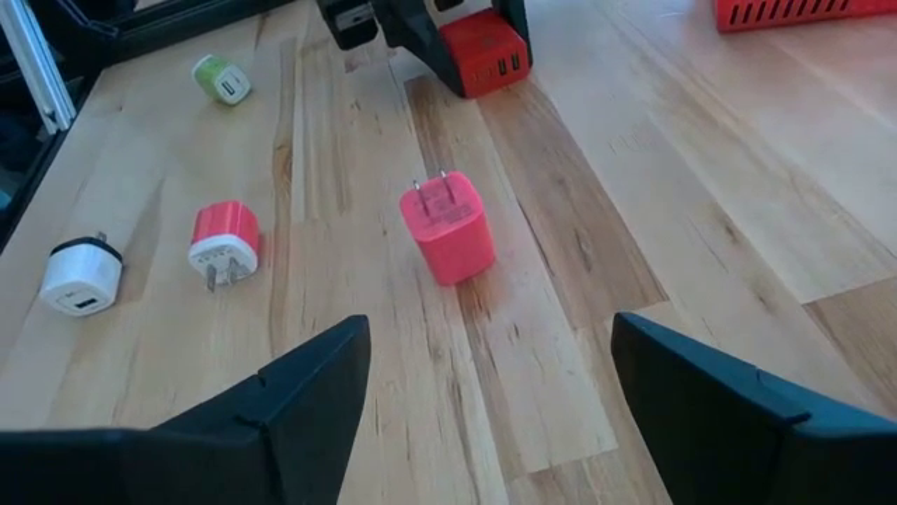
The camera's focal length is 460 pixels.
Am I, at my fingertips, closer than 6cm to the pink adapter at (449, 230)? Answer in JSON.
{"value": false}
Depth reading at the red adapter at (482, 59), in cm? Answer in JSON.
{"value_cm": 29.4}
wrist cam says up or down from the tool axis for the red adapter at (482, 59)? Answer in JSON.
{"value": "up"}
